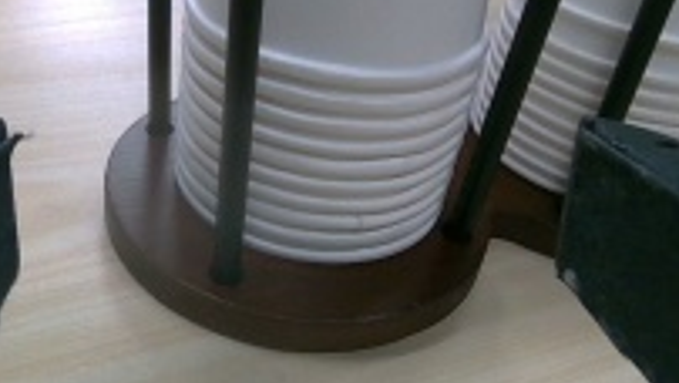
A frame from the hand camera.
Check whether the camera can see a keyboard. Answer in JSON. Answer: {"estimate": false}
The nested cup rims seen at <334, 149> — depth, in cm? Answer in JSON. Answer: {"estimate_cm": 16.3}
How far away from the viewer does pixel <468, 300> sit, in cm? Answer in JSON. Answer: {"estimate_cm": 20.1}
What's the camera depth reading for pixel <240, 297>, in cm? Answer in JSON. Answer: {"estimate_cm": 17.0}
